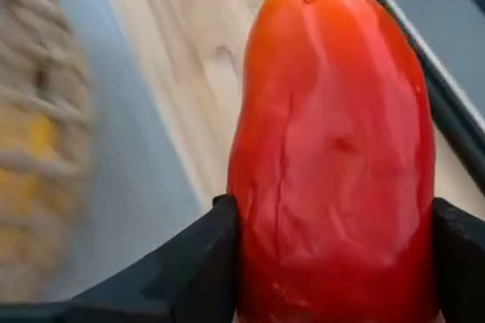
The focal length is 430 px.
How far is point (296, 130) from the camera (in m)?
0.092
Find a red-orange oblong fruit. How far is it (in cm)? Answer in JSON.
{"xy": [334, 165], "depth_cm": 9.0}
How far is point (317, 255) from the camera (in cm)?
8.8
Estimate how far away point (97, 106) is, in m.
0.332
